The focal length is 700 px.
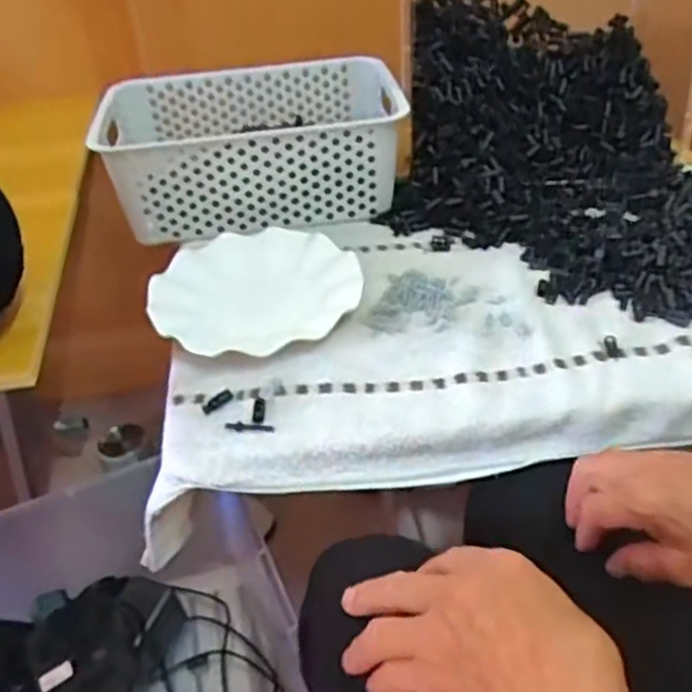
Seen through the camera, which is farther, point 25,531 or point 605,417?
point 25,531

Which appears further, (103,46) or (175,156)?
(103,46)

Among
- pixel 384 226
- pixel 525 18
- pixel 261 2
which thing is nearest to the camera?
pixel 384 226

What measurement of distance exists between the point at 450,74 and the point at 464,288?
273mm

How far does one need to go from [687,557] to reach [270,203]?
48.5 centimetres

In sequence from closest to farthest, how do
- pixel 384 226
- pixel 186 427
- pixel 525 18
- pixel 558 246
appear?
pixel 186 427 → pixel 558 246 → pixel 384 226 → pixel 525 18

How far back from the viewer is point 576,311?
1.961 feet

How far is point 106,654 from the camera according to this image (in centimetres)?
58.3

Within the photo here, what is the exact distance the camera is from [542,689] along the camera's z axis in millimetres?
291

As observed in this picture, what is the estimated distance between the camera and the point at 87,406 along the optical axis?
117.6 centimetres

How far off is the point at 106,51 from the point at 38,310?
1.803 ft

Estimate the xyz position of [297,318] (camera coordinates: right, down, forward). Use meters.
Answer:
(-0.040, -0.023, 0.585)

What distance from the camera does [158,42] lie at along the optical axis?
0.978 m

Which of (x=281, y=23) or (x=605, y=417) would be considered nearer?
(x=605, y=417)

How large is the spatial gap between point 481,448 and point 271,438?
0.153m

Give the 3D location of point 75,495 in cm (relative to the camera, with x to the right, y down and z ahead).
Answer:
(-26.2, 14.4, 68.1)

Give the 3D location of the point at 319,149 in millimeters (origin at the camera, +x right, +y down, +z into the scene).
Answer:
(-26, -188, 674)

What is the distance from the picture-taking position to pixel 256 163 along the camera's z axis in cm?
67.5

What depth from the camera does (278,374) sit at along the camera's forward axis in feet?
1.801

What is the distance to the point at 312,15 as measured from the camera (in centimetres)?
94.1

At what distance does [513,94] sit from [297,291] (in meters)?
0.373

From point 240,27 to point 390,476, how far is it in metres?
0.721

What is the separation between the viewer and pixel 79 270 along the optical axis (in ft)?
3.867
